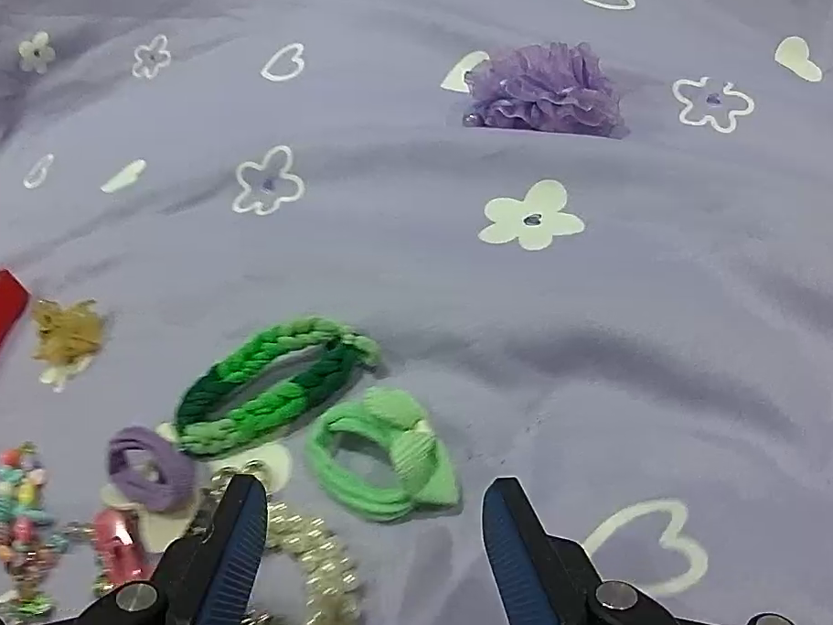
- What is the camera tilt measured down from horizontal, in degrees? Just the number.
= 49
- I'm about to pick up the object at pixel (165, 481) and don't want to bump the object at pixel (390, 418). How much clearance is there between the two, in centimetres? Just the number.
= 4
